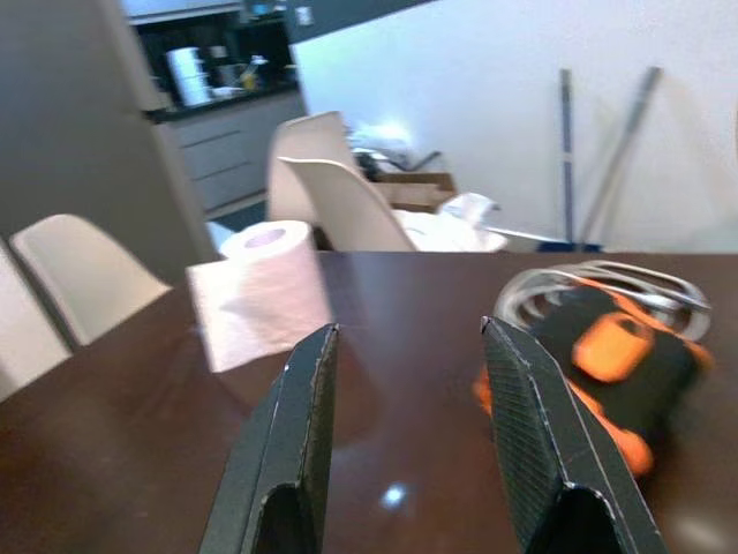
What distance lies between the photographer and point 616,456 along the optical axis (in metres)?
0.07

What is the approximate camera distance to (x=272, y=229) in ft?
1.36

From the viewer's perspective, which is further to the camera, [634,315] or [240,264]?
[240,264]

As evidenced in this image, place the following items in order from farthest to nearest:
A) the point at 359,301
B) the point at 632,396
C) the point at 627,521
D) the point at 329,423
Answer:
the point at 359,301 → the point at 632,396 → the point at 329,423 → the point at 627,521

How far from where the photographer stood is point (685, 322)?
330 millimetres

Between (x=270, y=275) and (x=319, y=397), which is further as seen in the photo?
(x=270, y=275)

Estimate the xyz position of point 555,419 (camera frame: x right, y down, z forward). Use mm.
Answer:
(29, 23, 74)

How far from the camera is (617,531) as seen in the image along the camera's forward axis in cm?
6.5

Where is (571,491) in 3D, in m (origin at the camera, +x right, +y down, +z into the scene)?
(0.029, 0.031, 0.066)

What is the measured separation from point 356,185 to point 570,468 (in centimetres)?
93.3

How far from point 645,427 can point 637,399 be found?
13 mm

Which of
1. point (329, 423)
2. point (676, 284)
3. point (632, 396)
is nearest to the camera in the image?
point (329, 423)

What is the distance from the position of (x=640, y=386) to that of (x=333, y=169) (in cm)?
80.8

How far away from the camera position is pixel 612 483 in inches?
2.58

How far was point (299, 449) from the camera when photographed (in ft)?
0.23

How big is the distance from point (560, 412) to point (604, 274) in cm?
36.4

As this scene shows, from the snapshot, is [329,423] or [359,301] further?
[359,301]

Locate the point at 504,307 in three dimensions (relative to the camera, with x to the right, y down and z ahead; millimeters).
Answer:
(108, 28, 378)

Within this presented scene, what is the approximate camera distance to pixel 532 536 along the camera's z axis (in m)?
0.07

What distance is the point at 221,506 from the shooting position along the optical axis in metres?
0.07

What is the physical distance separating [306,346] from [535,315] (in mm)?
306

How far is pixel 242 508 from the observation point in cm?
6.3

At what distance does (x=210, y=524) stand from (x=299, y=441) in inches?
0.63
